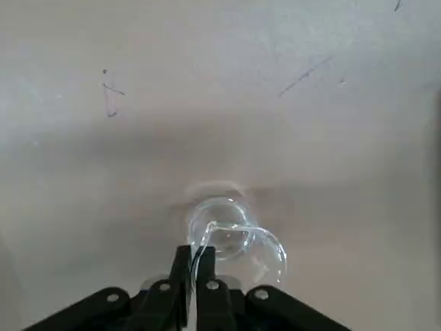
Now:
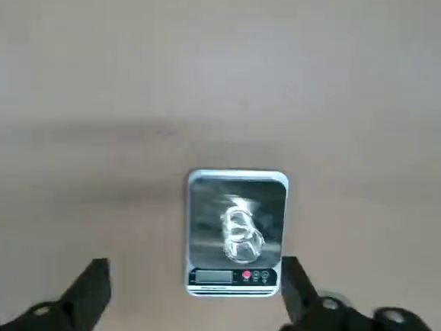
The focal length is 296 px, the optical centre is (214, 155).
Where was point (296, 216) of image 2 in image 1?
out of view
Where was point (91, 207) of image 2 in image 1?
[241, 204]
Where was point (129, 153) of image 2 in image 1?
[309, 70]
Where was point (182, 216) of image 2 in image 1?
[436, 187]
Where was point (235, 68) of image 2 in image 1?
out of view
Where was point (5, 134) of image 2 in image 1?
[44, 85]
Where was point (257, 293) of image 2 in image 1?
out of view
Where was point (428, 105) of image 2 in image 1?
out of view
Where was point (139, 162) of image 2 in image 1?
[334, 85]
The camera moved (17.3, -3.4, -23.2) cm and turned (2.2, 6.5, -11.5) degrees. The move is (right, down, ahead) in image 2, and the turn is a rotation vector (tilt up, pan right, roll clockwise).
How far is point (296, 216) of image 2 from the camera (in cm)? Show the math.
In image 1: out of view, so can't triangulate
Estimated depth ≈ 46.1 cm
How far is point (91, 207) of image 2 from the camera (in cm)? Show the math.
In image 1: (241, 204)
Lens distortion: small
With the camera's turn undone = (241, 204) rotated by (-2.2, -6.5, 11.5) degrees = (196, 217)
Disparity in x = 196 - 91 = 105 px
Pixels from centre = 196 - 214 = -18 px
Depth = (focal length × move right - pixels from centre × move ahead) / disparity = (296 × 17.3 - (-18) × (-23.2)) / 105 = (5120.8 - 417.6) / 105 = 4703.2 / 105 = 44.8 cm
